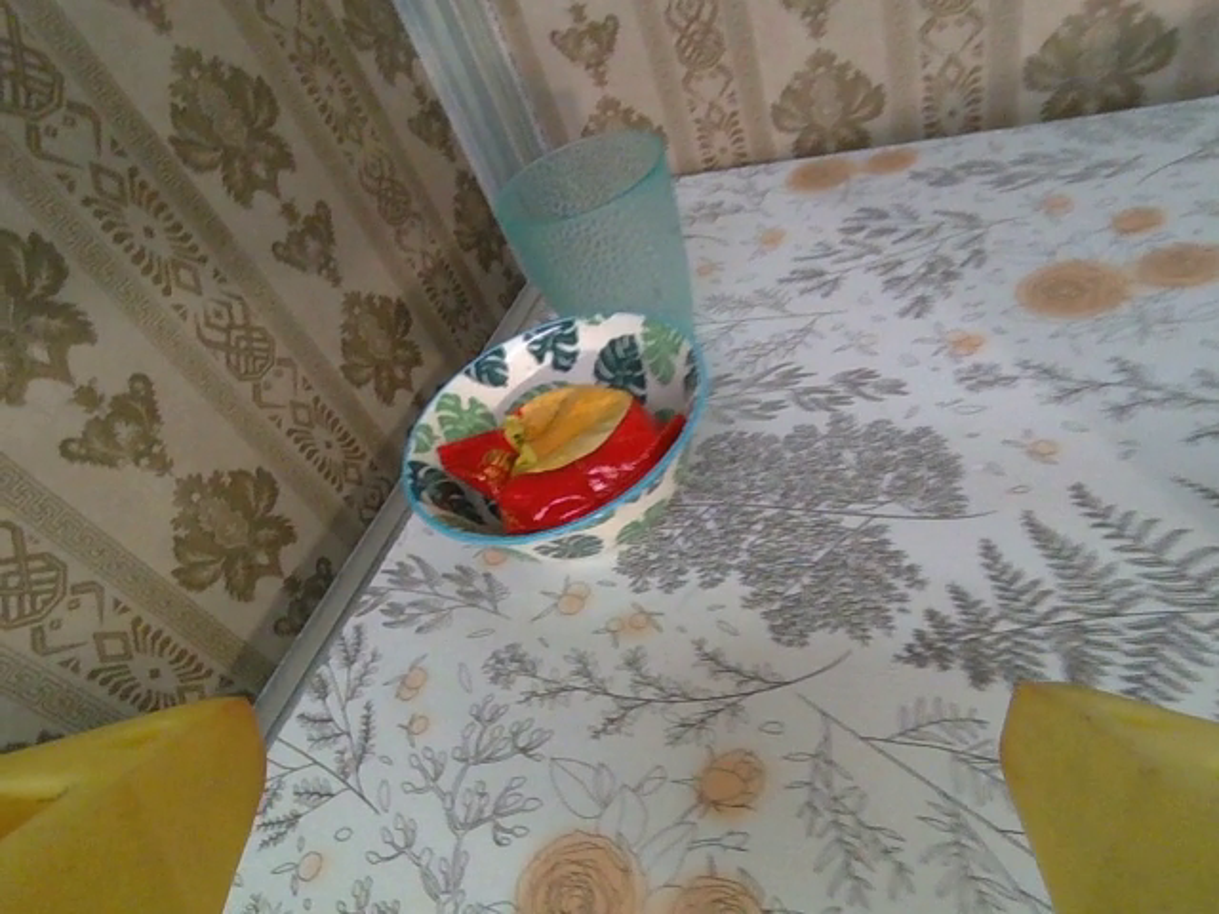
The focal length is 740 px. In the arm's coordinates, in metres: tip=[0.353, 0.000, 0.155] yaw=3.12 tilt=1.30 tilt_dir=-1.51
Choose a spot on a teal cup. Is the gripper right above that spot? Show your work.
Teal cup: pixel (595, 218)
Going straight down, the gripper lands: below the image
Error right in the image ≈ -0.020 m
Error up in the image ≈ 0.236 m
Image right, in the arm's axes = (cos(yaw), sin(yaw)) = (cos(3.12), sin(3.12)) = (-1.000, 0.022)
Image up, in the arm's axes = (-sin(yaw), cos(yaw)) = (-0.022, -1.000)
Move = error right × image right + error up × image up = -0.020 × (-1.000, 0.022) + 0.236 × (-0.022, -1.000) = (0.015, -0.236) m
Goal = tip + move = (0.353, 0.000) + (0.015, -0.236) = (0.368, -0.236) m
Length of the move = √(0.015² + (-0.236)²) = 0.236 m
Lined up (within 0.02 m)? 0.236 ≥ 0.02, so no
